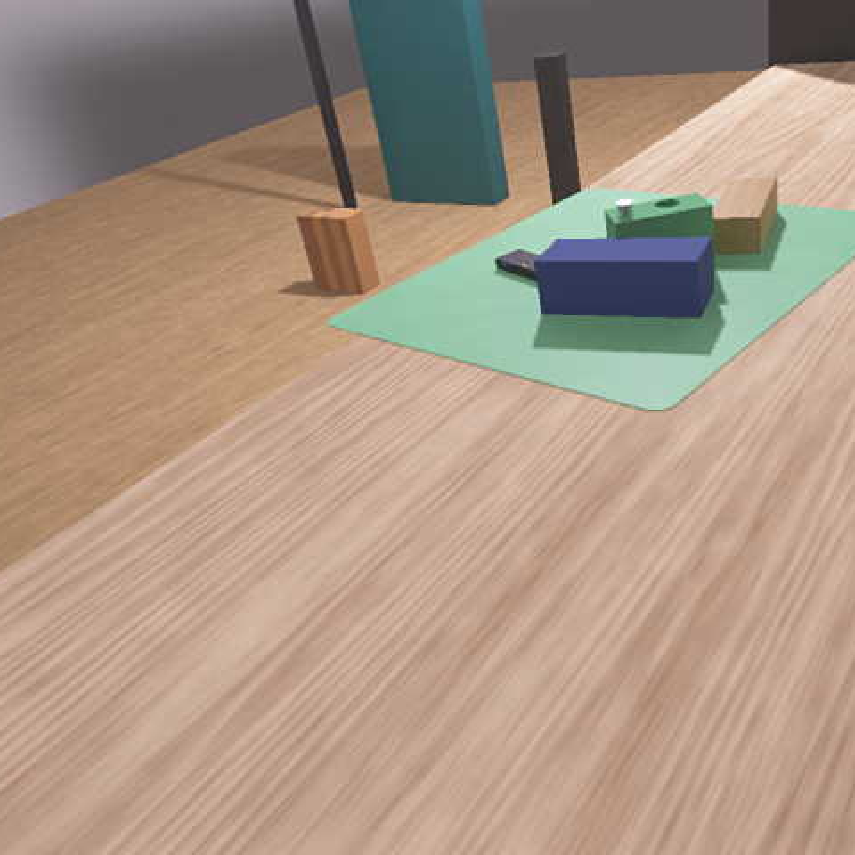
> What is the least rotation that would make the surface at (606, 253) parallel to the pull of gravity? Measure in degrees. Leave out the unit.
88
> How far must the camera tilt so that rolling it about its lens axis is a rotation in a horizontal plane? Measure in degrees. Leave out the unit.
61
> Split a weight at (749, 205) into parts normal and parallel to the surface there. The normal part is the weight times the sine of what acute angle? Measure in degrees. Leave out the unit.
90
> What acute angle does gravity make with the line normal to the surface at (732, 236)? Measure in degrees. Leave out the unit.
90
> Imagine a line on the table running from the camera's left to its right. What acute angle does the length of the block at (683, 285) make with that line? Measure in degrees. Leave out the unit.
27
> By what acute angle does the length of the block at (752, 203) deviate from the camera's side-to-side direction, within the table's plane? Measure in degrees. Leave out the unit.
64
